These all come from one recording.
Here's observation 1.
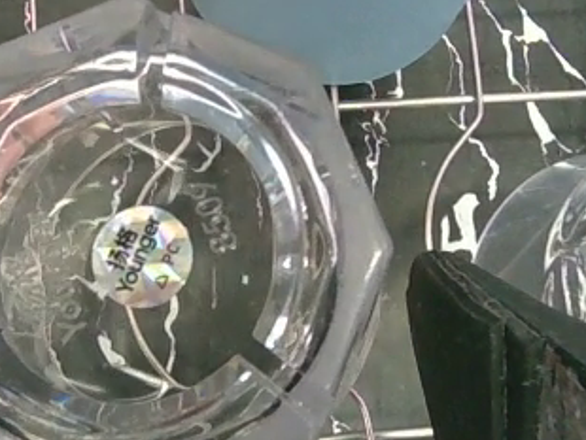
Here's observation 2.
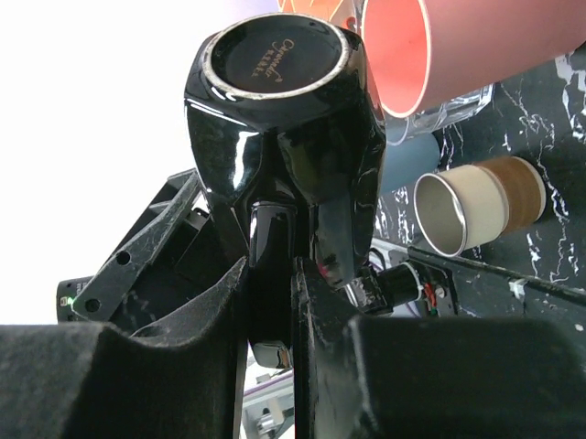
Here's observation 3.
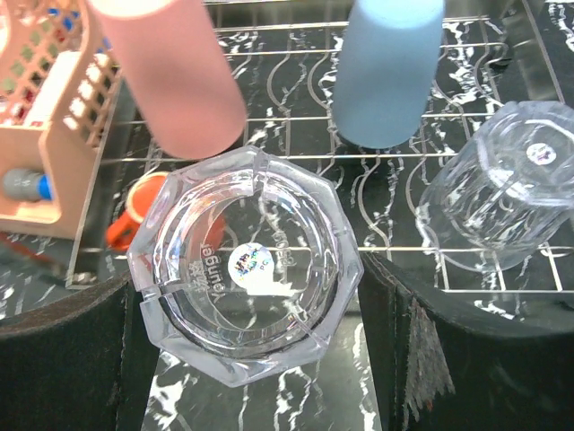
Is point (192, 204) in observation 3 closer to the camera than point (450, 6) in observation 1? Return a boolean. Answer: True
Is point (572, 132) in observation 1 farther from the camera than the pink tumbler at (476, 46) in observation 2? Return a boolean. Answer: True
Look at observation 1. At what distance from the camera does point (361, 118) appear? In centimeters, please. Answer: Roughly 24.1 cm
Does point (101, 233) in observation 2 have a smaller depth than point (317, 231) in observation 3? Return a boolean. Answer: False
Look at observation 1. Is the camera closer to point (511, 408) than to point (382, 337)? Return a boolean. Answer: True
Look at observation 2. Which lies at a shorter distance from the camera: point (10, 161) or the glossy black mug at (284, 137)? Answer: The glossy black mug at (284, 137)
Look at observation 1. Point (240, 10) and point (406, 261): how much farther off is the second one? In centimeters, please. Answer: Roughly 7.0 cm
